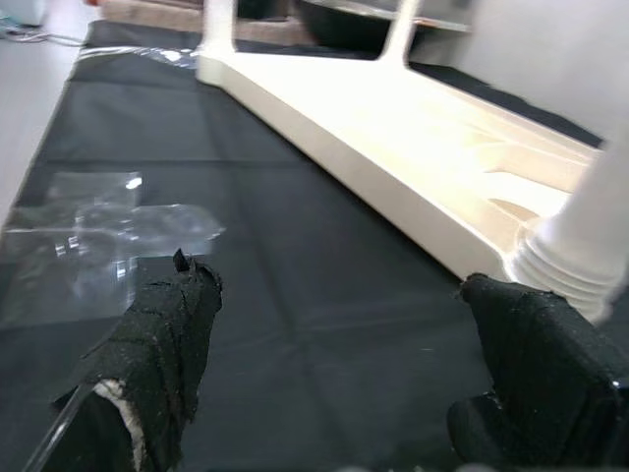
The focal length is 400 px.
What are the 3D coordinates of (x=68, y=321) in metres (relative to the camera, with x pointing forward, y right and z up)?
(0.194, -0.122, -0.040)

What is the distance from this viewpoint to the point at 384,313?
9.56 inches

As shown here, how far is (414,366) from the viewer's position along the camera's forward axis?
21.3 cm

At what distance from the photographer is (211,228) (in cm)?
27.9

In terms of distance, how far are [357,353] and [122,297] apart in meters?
0.13

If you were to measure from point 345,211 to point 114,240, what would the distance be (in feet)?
0.57

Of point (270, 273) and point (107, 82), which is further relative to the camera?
point (107, 82)

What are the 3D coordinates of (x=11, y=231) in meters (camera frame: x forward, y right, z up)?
(0.239, -0.185, 0.005)

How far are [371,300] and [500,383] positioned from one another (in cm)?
16.3

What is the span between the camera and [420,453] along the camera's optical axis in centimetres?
17.4

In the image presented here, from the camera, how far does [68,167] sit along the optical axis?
0.31m

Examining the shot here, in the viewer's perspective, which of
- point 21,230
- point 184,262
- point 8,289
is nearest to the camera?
point 184,262

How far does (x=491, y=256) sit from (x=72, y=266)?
0.26 metres

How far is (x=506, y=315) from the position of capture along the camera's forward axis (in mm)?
87

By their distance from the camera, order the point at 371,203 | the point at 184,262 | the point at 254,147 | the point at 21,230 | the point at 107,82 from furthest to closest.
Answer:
the point at 107,82, the point at 254,147, the point at 371,203, the point at 21,230, the point at 184,262

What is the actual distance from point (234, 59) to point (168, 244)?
38.4 centimetres

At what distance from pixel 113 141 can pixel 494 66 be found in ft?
2.83

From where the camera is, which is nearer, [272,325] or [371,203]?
[272,325]

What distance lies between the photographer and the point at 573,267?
221 millimetres

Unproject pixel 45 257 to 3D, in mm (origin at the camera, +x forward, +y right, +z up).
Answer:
(227, -156, -10)

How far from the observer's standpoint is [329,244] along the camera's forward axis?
29.2 centimetres

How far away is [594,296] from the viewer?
0.22 meters
